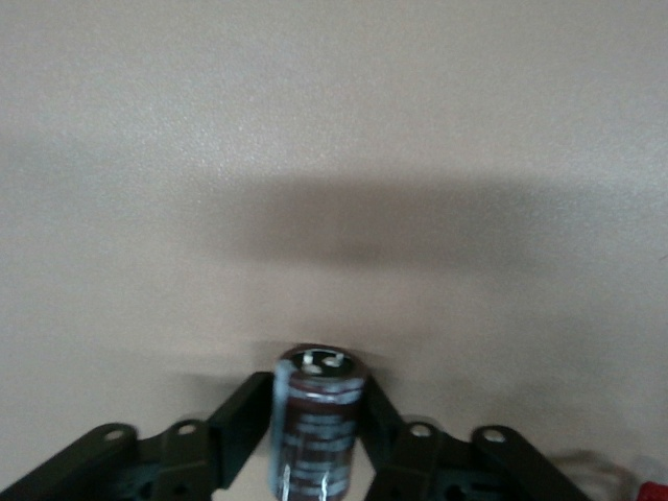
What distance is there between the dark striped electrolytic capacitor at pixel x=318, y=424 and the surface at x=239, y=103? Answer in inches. roughly 4.2 in
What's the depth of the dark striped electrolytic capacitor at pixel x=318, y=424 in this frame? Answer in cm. roughly 12.4 cm
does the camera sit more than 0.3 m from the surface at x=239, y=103 no
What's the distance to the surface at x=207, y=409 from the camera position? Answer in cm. roughly 15.6 cm
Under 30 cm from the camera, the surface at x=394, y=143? yes
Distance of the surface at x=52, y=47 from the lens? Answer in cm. roughly 13.6 cm
